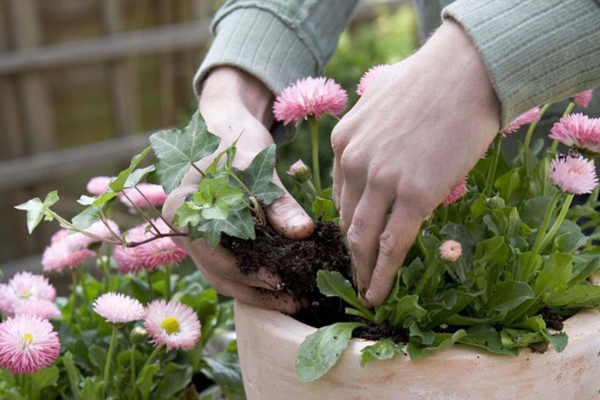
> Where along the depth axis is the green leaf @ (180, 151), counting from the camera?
The distance between the lens and the green leaf @ (180, 151) is 75.5 centimetres.
